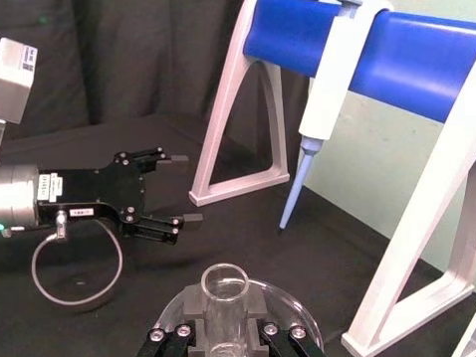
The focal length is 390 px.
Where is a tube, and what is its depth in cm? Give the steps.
Pixel: (224, 281)
Endpoints: (204, 320), (246, 320)
Size in the image = 246 − 204 = 42 px
Real size ≈ 1.5 cm
Depth = focal length × real size ÷ size in the image = 390 × 1.5 ÷ 42 = 13.9 cm
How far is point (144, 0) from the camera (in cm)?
72.5
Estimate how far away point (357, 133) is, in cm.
84.6
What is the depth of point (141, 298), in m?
0.399
